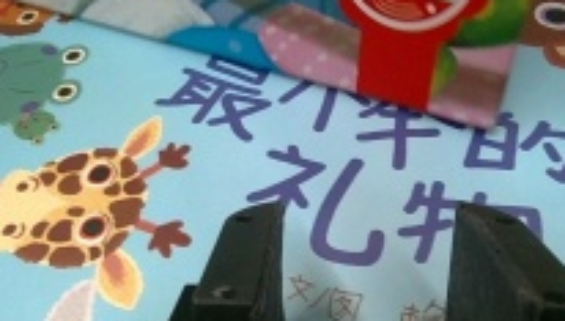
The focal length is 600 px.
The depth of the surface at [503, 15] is 117 mm.
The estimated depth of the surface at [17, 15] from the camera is 183 mm.
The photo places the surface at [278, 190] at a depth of 131 mm.
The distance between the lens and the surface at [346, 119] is 142 mm.
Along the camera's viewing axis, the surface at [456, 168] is 129 mm out.
